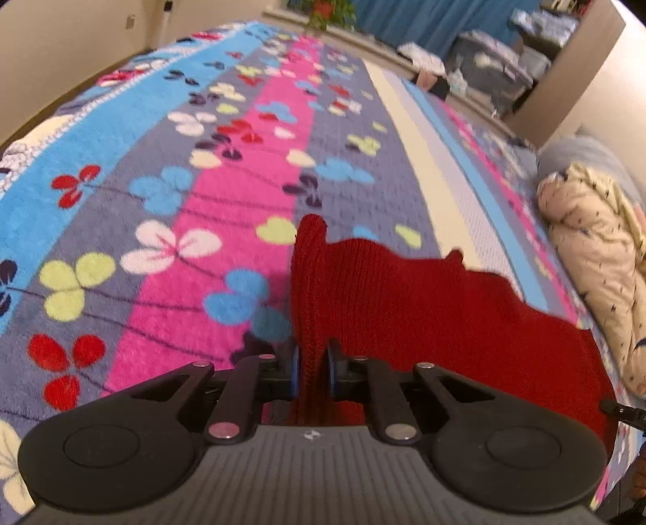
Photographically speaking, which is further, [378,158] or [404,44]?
[404,44]

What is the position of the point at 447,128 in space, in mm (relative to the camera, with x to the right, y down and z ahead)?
(502, -535, 963)

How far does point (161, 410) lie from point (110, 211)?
0.246 m

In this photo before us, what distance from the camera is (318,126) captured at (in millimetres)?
497

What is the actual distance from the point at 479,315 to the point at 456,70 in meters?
2.240

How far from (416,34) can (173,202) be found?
2.617 metres

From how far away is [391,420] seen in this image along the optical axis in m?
0.063

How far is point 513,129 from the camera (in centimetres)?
182.4

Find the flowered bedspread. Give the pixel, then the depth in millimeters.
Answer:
[226, 194], 306 millimeters

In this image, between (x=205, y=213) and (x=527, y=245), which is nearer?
(x=205, y=213)

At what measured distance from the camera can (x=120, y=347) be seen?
0.174m

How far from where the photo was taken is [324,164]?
421 mm

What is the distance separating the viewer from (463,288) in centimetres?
30.9

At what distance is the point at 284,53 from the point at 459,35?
2074 millimetres

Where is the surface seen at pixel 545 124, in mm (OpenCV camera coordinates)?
(1800, -1142, 1609)

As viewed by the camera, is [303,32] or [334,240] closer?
[334,240]

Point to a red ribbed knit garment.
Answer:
(424, 307)

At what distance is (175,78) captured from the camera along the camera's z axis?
1.415 ft

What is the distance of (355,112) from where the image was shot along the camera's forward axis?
2.034 ft
